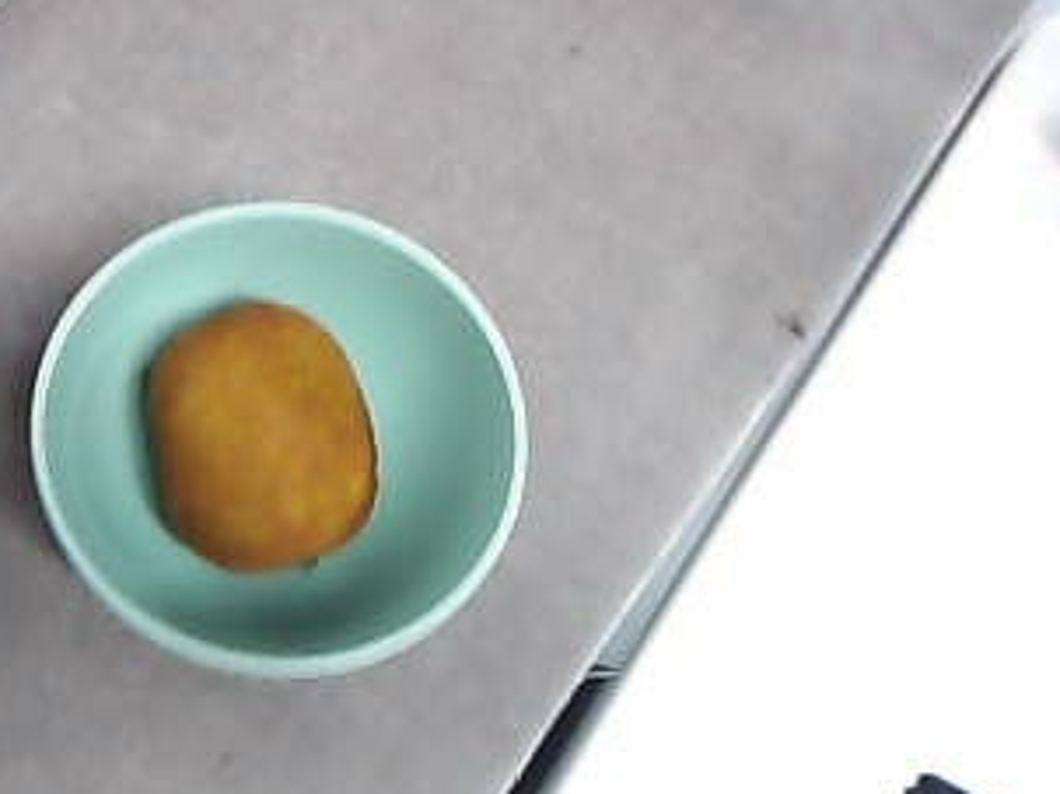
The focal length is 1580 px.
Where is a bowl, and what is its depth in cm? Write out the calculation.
Location: (418, 337)
Edges: (33, 440), (526, 440)
Span in pixels = 526 - 33 = 493 px
True span ≈ 12.0 cm
Depth = focal length × true span / span in pixels = 1580 × 12.0 / 493 = 38.5 cm
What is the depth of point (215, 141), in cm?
46.8
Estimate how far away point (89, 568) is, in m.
0.379
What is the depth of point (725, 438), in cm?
45.5
